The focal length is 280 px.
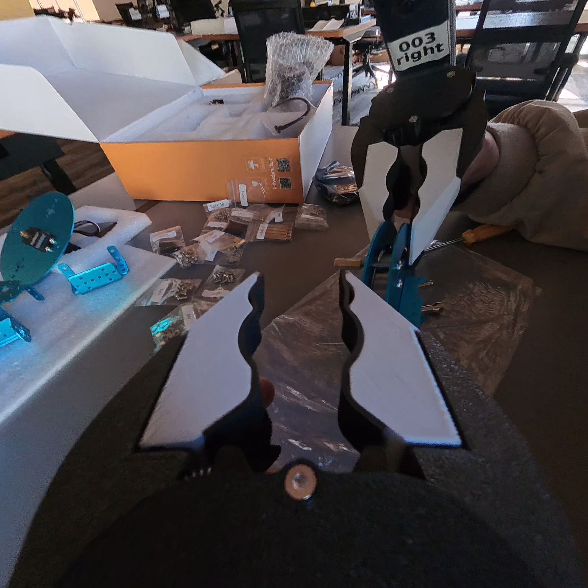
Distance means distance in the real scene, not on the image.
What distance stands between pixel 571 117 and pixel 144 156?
49.7 cm

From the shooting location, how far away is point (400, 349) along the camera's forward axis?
85mm

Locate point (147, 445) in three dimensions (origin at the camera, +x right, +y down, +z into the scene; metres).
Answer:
(-0.032, 0.033, 0.062)

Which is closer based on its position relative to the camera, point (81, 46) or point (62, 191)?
point (81, 46)

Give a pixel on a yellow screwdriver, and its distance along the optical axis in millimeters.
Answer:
(485, 234), 316 millimeters

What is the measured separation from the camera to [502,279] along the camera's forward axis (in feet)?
0.912

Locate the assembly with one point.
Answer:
[401, 276]

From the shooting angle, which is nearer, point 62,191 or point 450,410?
point 450,410

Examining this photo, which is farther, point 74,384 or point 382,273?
point 74,384

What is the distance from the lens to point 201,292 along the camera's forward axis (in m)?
0.306

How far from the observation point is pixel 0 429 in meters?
0.223

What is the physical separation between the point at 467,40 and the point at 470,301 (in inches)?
85.84

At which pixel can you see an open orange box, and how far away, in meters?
[201, 170], 0.405 meters

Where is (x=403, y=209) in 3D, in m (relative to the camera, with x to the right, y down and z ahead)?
(0.102, -0.077, 0.257)

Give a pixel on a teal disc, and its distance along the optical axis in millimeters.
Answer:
[36, 240], 326 millimeters

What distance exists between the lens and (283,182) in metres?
0.390

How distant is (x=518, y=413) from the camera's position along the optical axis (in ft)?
0.629

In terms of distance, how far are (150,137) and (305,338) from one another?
17.13 inches

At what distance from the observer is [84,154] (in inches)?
105.96

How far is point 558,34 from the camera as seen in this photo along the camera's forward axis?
1389 mm

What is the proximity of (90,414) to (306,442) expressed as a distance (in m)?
0.170
